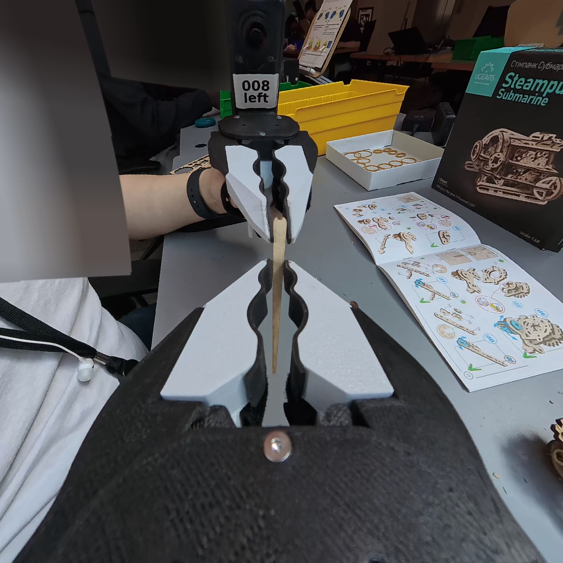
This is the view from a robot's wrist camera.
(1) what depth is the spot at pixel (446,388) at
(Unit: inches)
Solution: approx. 7 in
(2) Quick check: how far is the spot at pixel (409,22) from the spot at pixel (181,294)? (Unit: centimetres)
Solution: approx. 623 cm
